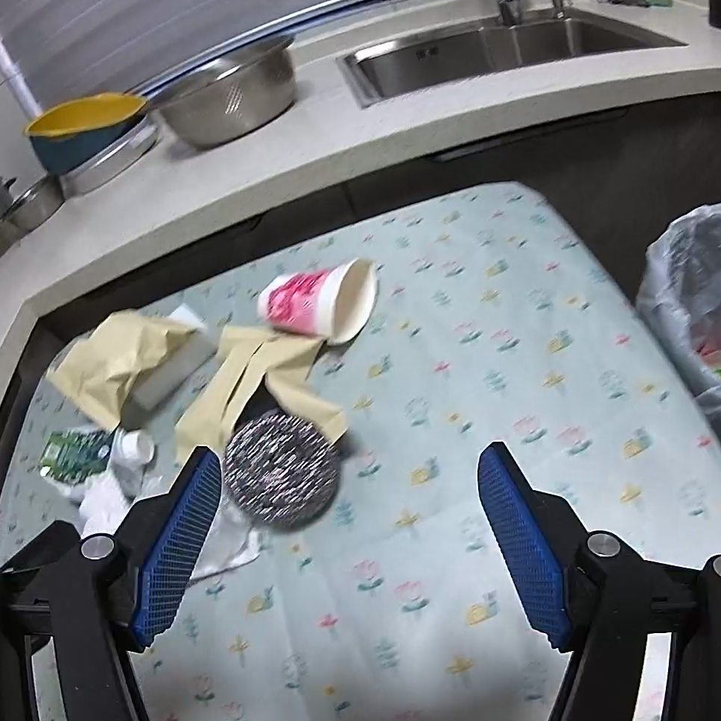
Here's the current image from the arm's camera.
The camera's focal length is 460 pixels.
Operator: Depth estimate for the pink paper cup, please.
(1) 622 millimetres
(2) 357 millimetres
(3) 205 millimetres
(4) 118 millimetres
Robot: (2) 357 millimetres
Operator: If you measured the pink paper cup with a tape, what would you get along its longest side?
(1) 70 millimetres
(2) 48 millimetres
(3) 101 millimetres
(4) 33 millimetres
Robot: (3) 101 millimetres
